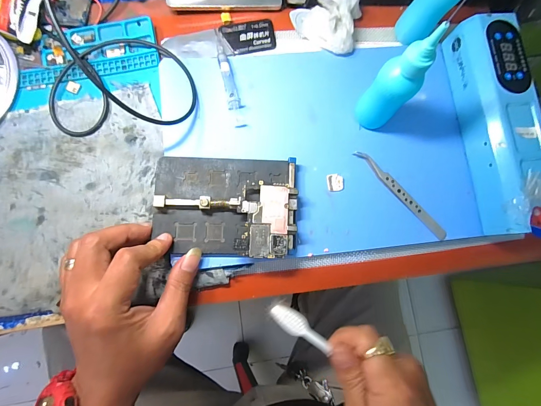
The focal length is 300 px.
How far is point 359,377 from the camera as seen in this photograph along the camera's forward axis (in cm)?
22.6

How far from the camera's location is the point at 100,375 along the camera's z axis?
0.744 ft

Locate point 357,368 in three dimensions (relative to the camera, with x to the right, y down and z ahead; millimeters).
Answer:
(65, 125, 227)

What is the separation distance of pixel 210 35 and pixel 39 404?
367mm

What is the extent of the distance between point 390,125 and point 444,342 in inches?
42.93

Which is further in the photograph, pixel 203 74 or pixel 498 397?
pixel 498 397

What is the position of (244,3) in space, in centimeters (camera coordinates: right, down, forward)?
(-2.8, -21.4, 32.4)

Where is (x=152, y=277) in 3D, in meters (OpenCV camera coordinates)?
(-0.106, 0.067, 0.271)

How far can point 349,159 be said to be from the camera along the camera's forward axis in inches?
11.79

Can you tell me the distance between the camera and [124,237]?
0.247 m

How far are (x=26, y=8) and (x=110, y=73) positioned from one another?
90 mm

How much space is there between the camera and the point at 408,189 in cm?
30.1

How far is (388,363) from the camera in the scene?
0.729 feet

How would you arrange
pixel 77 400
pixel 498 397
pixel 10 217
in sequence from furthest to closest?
pixel 498 397 → pixel 10 217 → pixel 77 400

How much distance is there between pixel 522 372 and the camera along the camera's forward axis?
2.691 ft

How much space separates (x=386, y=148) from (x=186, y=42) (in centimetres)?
23.5

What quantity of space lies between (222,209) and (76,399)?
0.185 meters

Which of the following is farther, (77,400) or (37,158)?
(37,158)

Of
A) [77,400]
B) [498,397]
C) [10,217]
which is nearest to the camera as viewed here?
[77,400]

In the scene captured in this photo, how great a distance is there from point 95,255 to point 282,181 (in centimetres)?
16.7

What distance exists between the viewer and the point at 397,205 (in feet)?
0.959

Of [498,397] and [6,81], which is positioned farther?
[498,397]

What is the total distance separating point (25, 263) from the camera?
27.1 centimetres
